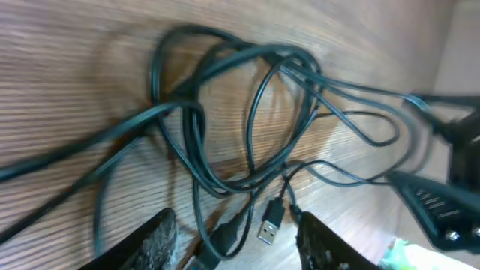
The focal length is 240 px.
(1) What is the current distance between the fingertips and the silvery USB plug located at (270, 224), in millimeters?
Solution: approx 99 mm
